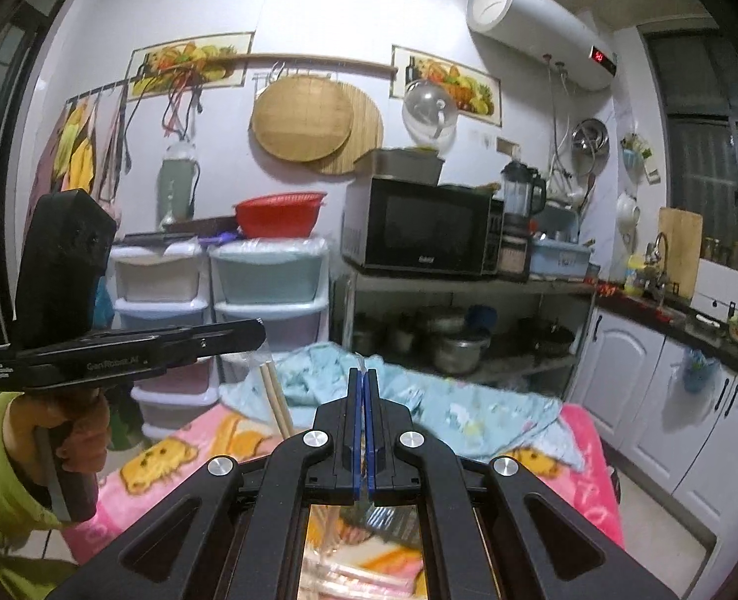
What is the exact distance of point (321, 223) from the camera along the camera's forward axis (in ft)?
3.668

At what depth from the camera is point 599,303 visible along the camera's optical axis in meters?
1.116

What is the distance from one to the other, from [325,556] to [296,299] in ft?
2.226

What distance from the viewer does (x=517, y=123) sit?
1208 millimetres

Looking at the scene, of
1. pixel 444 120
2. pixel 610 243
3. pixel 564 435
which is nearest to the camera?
pixel 564 435

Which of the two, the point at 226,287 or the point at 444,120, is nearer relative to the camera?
the point at 226,287

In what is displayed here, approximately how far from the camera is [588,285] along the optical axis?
111.6cm

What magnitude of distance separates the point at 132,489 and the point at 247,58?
136.4cm

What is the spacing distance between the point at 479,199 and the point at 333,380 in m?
0.672

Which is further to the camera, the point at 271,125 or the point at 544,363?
the point at 544,363

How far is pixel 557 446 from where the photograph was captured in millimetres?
464

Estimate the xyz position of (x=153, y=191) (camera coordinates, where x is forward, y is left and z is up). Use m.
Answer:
(0.896, 0.826, 0.422)

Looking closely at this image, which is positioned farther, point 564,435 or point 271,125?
point 271,125

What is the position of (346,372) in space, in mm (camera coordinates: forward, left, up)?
(654, 48, -160)

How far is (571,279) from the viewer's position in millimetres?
1140

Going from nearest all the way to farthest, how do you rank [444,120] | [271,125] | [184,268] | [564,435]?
[564,435] < [184,268] < [271,125] < [444,120]

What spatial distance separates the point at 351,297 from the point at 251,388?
1.175 ft

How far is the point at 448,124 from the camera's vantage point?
1.046m

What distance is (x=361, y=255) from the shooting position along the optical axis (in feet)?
2.830

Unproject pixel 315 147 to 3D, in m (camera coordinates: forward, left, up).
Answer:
(0.992, 0.190, 0.553)

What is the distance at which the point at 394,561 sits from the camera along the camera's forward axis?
271 mm

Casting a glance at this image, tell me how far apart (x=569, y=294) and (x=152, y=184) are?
193.6 centimetres

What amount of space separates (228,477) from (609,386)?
1.555 meters
